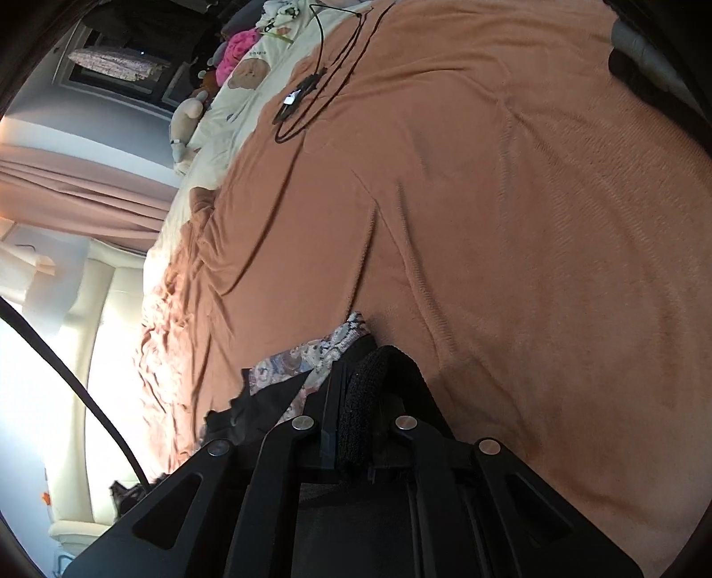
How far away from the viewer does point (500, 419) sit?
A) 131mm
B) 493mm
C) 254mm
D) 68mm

A) 131mm

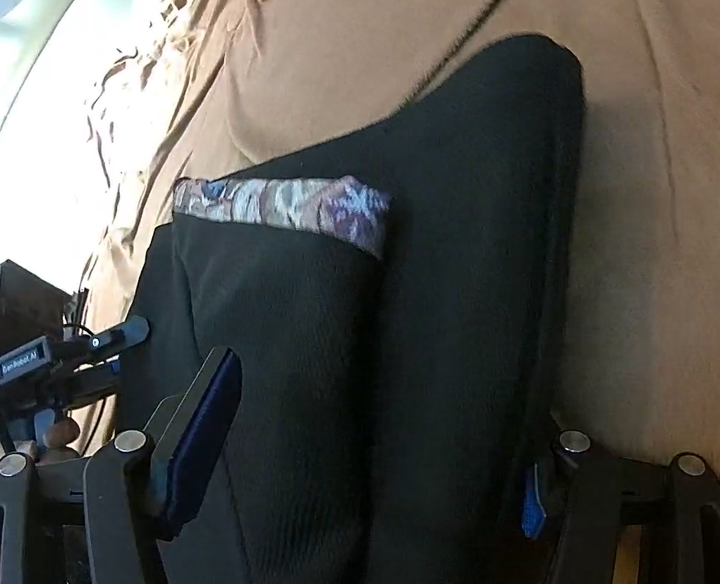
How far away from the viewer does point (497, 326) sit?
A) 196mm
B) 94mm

B) 94mm

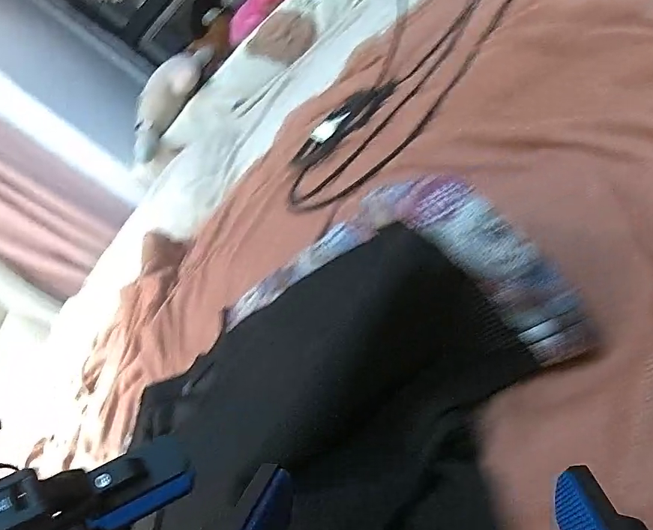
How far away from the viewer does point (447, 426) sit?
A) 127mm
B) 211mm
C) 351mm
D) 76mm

B) 211mm

